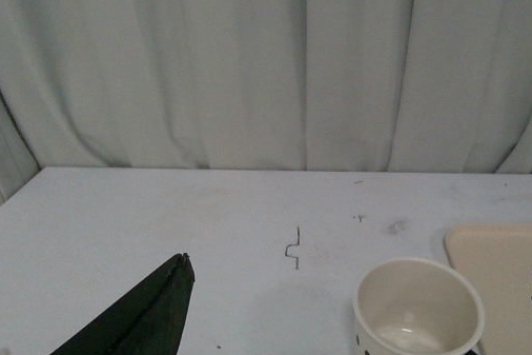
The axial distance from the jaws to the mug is 181 millimetres.
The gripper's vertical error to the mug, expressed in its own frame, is 224 millimetres down.
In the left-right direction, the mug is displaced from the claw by 81 millimetres right.
